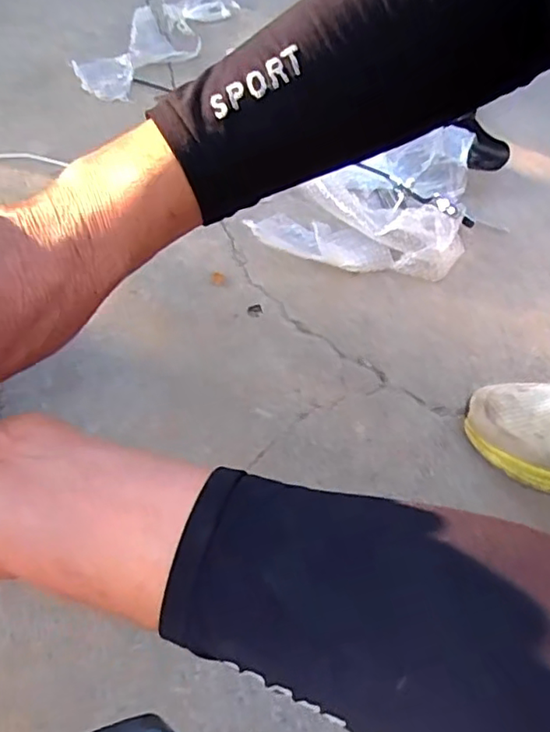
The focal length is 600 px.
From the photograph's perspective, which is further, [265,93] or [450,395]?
[450,395]

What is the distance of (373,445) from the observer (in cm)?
60.1

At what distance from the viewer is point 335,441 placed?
0.602 meters

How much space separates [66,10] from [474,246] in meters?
0.787

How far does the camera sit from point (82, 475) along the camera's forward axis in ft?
0.711

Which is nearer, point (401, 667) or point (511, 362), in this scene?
point (401, 667)

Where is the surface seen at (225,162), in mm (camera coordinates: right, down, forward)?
(-22, -89, 258)

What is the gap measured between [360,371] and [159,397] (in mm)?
212

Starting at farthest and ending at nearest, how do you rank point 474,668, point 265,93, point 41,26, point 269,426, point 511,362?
point 41,26, point 511,362, point 269,426, point 265,93, point 474,668

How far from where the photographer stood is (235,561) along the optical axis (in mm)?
200

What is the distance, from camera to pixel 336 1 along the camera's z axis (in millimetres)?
256

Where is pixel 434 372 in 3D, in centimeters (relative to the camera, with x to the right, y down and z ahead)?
(17.4, 0.6, 64.7)

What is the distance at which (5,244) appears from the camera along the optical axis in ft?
0.771

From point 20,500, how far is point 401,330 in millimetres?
526

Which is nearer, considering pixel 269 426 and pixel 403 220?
pixel 269 426

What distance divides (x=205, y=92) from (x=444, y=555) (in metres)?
0.204

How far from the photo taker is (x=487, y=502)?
1.912ft

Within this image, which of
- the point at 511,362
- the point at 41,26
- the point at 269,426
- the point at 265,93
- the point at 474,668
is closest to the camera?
the point at 474,668

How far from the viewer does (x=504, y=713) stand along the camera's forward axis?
7.21 inches

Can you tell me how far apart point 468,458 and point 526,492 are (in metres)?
0.062

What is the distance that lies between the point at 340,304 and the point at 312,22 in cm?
43.8

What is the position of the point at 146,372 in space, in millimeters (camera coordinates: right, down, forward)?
(-130, 6, 613)

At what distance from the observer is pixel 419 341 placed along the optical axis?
66.7 centimetres
